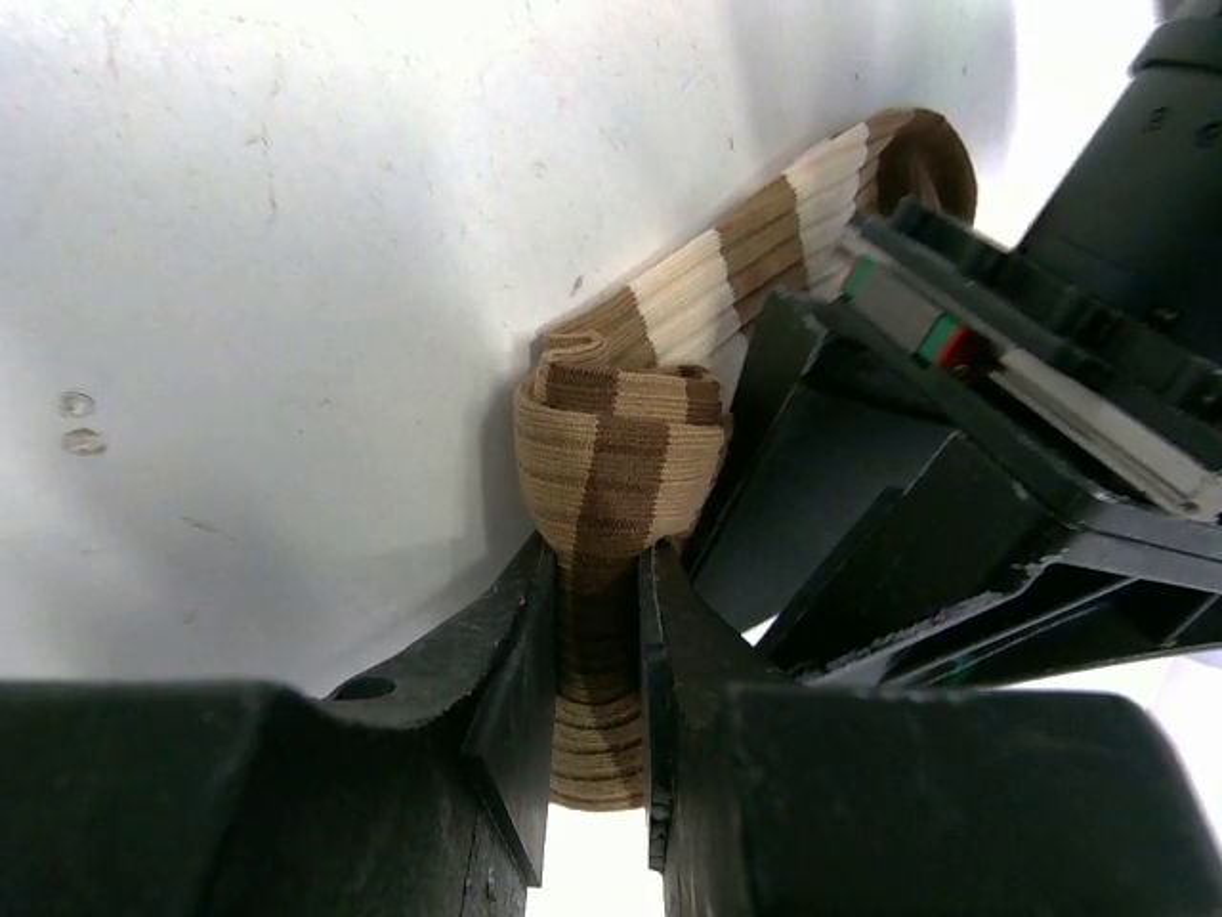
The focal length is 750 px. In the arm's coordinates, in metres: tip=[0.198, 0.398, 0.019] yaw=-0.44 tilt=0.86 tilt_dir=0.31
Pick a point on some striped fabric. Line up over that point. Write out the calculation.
Striped fabric: at (621, 425)
Where the gripper would land: (560, 526)
Offset right in the image: about -0.006 m, ignoring height (the point only appears right of the landing spot because of the viewpoint)
Offset up in the image: about 0.029 m
Image right, in the arm's axes = (cos(yaw), sin(yaw)) = (cos(-0.44), sin(-0.44)) = (0.905, -0.426)
Image up, in the arm's axes = (-sin(yaw), cos(yaw)) = (0.426, 0.905)
Move = offset right * image right + offset up * image up = -0.006 * (0.905, -0.426) + 0.029 * (0.426, 0.905) = (0.007, 0.029) m
New position = tip + move = (0.198, 0.398) + (0.007, 0.029) = (0.205, 0.427) m
Distance to move = sqrt(0.007^2 + 0.029^2) = 0.030 m
Lined up before moving (within 0.02 m)? 0.030 >= 0.02, so no
